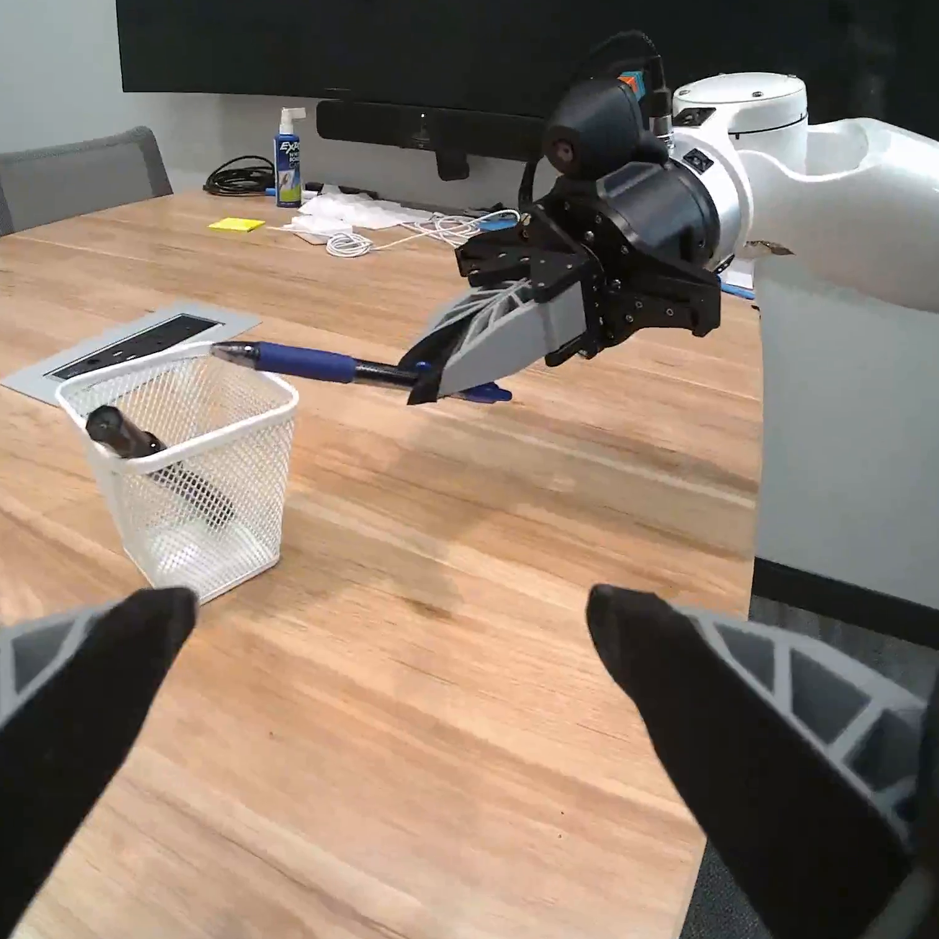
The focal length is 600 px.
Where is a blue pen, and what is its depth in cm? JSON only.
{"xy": [287, 360], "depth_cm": 21.4}
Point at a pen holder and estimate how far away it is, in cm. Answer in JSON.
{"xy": [199, 510], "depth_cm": 28.1}
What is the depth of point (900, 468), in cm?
111.0
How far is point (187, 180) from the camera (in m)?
1.53
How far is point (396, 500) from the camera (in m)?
0.41
